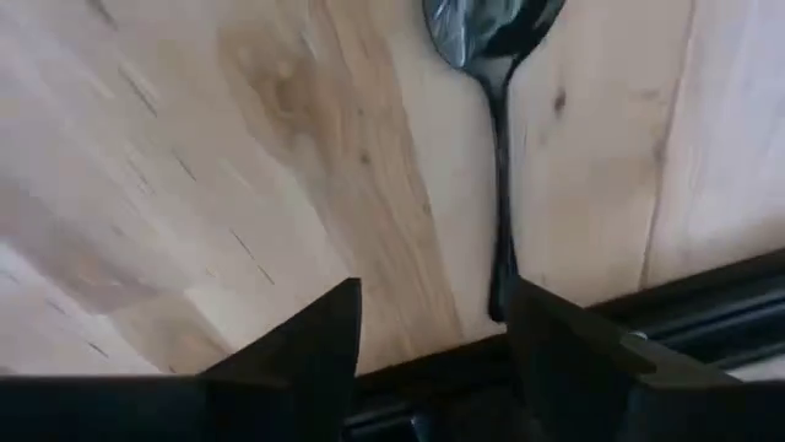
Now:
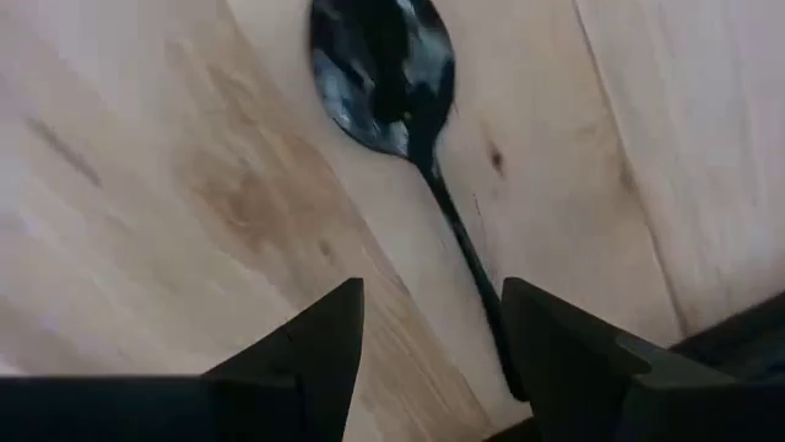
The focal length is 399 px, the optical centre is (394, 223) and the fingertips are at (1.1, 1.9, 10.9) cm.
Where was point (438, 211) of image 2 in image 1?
[491, 143]
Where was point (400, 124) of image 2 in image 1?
[486, 48]
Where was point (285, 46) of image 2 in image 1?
out of view
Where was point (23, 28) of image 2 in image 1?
out of view
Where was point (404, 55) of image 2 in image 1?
out of view
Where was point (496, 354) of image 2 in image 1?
[488, 280]
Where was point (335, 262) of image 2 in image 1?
[371, 172]
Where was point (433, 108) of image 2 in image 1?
[525, 38]
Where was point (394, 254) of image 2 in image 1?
[430, 179]
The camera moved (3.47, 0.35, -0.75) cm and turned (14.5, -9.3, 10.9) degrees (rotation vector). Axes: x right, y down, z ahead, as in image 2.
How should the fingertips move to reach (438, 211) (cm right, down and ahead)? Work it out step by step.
In image 1: (491, 143)
Lens distortion: small
Corrected for the turn = (491, 143) rotated by (-14.5, 9.3, -10.9) degrees = (552, 220)
Shift in x = 552 − 438 = 114 px
Pixels from centre = 552 − 394 = 158 px
Depth = (focal length × move right − pixels from centre × move ahead) ÷ shift = (399 × 3.47 − 158 × (-0.75)) ÷ 114 = (1384.53 − (-118.5)) ÷ 114 = 1503.03 ÷ 114 = 13.2 cm
Right of the camera = (x − centre x) × depth ÷ focal length = (438 − 394) × 13.2 ÷ 399 = 1.5 cm
Down from the camera = (y − centre y) × depth ÷ focal length = (211 − 223) × 13.2 ÷ 399 = -0.4 cm
Offset = (right, down, depth) − fingertips = (1.5, -0.4, 13.2) − (1.1, 1.9, 10.9) = (0.4, -2.3, 2.3) cm
Is that point where the fingertips would close? no
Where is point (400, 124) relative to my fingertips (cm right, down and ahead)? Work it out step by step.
In image 1: (486, 48)
Lens distortion: small
Corrected for the turn = (486, 48) rotated by (-14.5, 9.3, -10.9) degrees = (522, 134)
Shift in x = 522 − 400 = 122 px
Pixels from centre = 522 − 394 = 128 px
Depth = (focal length × move right − pixels from centre × move ahead) ÷ shift = (399 × 3.47 − 128 × (-0.75)) ÷ 122 = (1384.53 − (-96)) ÷ 122 = 1480.53 ÷ 122 = 12.1 cm
Right of the camera = (x − centre x) × depth ÷ focal length = (400 − 394) × 12.1 ÷ 399 = 0.2 cm
Down from the camera = (y − centre y) × depth ÷ focal length = (124 − 223) × 12.1 ÷ 399 = -3.0 cm
Offset = (right, down, depth) − fingertips = (0.2, -3.0, 12.1) − (1.1, 1.9, 10.9) = (-0.9, -4.9, 1.2) cm
Is that point where the fingertips would close? no
